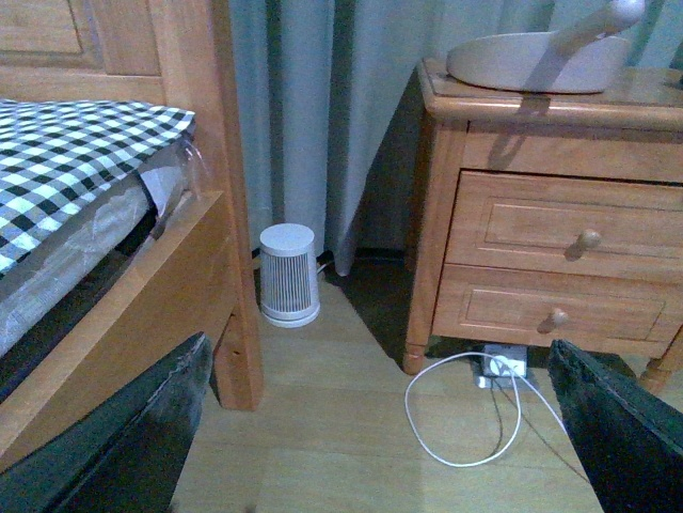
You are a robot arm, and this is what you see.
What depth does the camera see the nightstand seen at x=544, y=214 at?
574 mm.
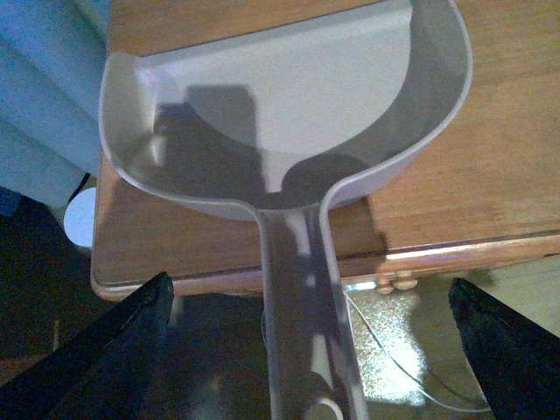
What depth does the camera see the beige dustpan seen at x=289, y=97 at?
247 mm.
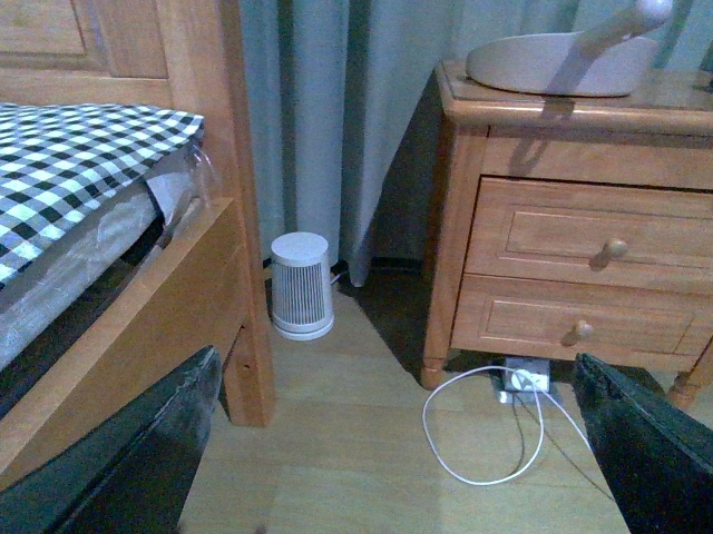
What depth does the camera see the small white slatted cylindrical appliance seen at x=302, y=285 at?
846 mm.
